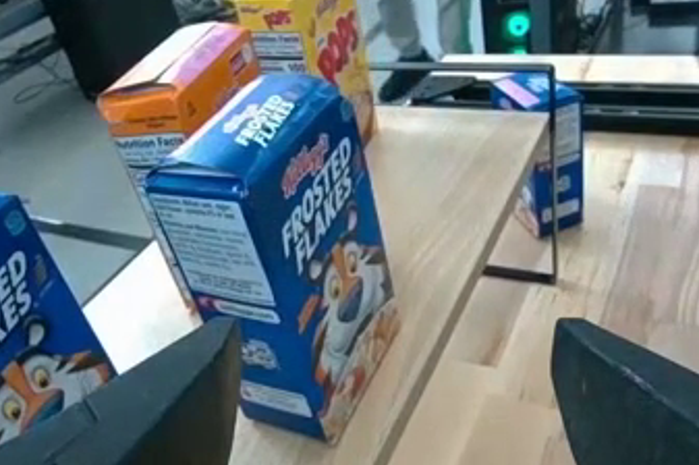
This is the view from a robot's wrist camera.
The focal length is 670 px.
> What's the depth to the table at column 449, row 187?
Maybe 0.395 metres.
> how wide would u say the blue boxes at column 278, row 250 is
That'd be about 0.079 metres.
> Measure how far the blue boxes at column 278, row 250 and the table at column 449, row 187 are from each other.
Straight line: 0.200 metres.
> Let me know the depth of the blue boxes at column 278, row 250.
About 0.215 metres.
